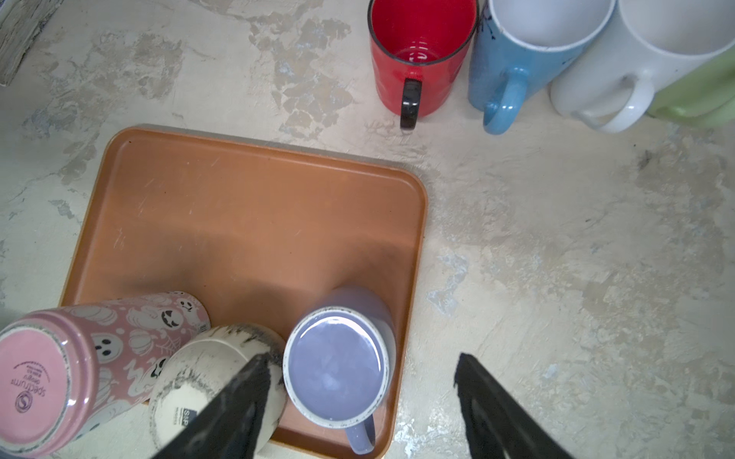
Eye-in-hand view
From the camera's perspective, does the red mug at 422,32 sit right or left of the hand? Answer: Right.
If the robot picked up the red mug at 422,32 and carried it to the pink mug at 82,357, would that object end up farther from the camera or closer to it than where it started? Answer: Closer.
Please state how far the tray at 251,227 has to travel left/right, up/down and forward/back, in directions relative to the camera, to get to the red mug at 422,32. Roughly is fine. Answer: 18 cm right / 19 cm up / 2 cm back.
left or right: which way does the tray at 251,227 go to reach the pink mug at 82,357? Answer: Left.
To reach the pink mug at 82,357, which vertical direction in the picture must the red mug at 422,32 travel? Answer: Down.
